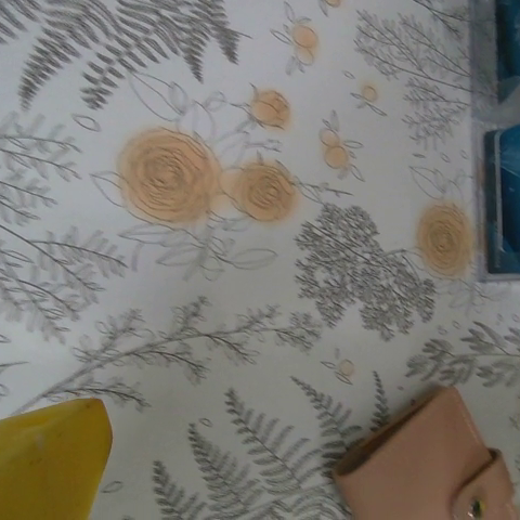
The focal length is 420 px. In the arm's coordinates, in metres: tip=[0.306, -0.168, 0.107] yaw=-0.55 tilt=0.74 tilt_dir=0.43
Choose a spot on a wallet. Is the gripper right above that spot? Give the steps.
Wallet: at (426, 468)
Where the gripper would land: (217, 372)
Offset right in the picture ~ 0.093 m
Offset up in the picture ~ -0.047 m
Picture right, in the arm's axes = (cos(yaw), sin(yaw)) = (cos(-0.55), sin(-0.55)) = (0.853, -0.523)
Picture up, in the arm's axes = (-sin(yaw), cos(yaw)) = (0.523, 0.853)
Move = offset right * picture right + offset up * picture up = 0.093 * (0.853, -0.523) + (-0.047) * (0.523, 0.853) = (0.055, -0.089) m
Goal = tip + move = (0.306, -0.168) + (0.055, -0.089) = (0.361, -0.257) m
Distance to move = sqrt(0.055**2 + (-0.089)**2) = 0.105 m
Lined up (within 0.02 m)? 0.105 >= 0.02, so no
